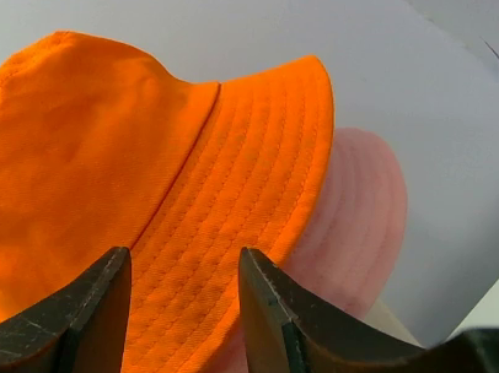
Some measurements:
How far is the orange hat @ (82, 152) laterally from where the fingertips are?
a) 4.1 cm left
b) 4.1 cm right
a) 4.1 cm left
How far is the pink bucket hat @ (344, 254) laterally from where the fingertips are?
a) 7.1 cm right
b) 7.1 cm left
a) 7.1 cm right
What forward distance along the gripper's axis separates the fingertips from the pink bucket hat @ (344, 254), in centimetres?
3.0 cm.
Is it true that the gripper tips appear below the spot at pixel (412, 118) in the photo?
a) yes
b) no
a) yes
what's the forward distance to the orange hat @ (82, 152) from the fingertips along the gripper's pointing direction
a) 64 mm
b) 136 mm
a) 64 mm
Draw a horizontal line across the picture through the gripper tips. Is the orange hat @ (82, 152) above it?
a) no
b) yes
b) yes
